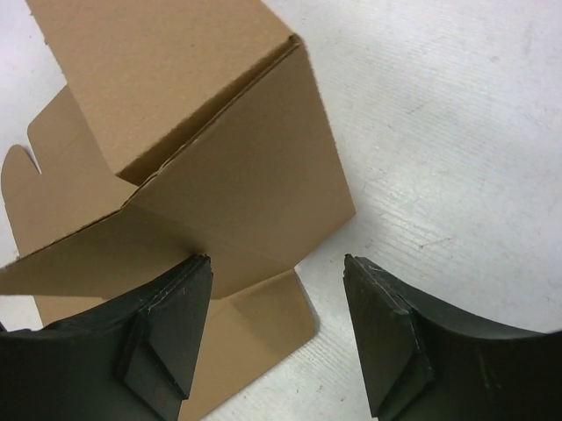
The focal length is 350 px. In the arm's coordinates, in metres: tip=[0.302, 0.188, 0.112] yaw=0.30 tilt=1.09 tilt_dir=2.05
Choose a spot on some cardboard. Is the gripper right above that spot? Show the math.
Cardboard: pixel (184, 142)
Spot straight below the gripper: (323, 262)
Error right in the picture ~ -0.001 m
Error up in the picture ~ 0.025 m
Picture right, in the arm's axes = (cos(yaw), sin(yaw)) = (cos(0.30), sin(0.30)) = (0.955, 0.296)
Picture up, in the arm's axes = (-sin(yaw), cos(yaw)) = (-0.296, 0.955)
Move = error right * picture right + error up * picture up = -0.001 * (0.955, 0.296) + 0.025 * (-0.296, 0.955) = (-0.008, 0.024) m
Target = tip + move = (0.302, 0.188) + (-0.008, 0.024) = (0.294, 0.212) m
Distance to move = sqrt((-0.008)**2 + 0.024**2) = 0.025 m
Lined up (within 0.02 m)? 0.025 >= 0.02, so no
